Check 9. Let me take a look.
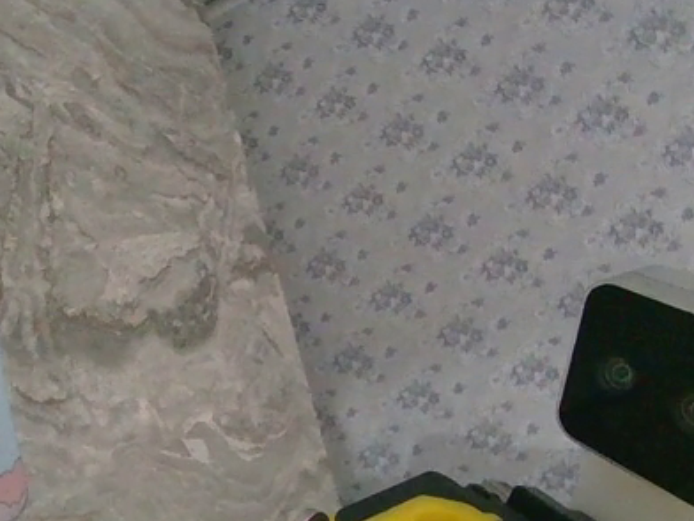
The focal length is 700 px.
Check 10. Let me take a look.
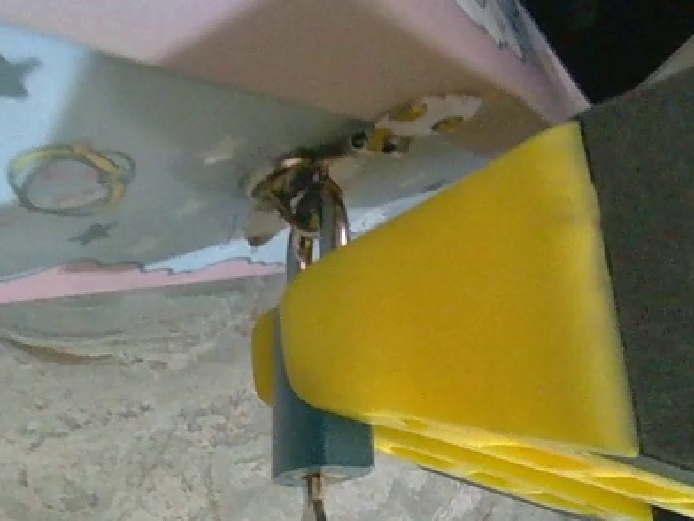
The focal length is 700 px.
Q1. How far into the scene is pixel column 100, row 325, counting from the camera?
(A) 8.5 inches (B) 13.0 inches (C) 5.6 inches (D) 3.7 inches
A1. C

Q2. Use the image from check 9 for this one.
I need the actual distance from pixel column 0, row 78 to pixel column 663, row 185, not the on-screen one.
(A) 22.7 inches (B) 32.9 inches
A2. A

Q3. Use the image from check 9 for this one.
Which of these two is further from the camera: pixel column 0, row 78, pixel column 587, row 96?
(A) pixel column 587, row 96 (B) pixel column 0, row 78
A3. A

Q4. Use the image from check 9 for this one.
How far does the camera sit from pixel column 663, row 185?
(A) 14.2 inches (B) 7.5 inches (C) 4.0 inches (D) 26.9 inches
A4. D

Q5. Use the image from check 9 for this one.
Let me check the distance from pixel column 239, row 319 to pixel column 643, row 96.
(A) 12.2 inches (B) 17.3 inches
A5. B

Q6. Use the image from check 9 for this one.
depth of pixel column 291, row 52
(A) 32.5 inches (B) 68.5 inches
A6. A

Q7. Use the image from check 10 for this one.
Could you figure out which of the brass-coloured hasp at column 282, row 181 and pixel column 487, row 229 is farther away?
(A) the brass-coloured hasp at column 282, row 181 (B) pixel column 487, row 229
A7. A

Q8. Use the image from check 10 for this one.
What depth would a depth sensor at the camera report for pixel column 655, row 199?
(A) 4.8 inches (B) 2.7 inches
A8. B

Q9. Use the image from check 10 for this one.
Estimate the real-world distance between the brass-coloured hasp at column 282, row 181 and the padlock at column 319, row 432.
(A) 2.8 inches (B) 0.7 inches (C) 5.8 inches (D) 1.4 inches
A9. D

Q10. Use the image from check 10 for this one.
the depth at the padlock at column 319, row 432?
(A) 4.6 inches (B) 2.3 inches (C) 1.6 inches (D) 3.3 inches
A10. D

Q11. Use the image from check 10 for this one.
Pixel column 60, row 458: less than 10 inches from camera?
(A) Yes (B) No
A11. A

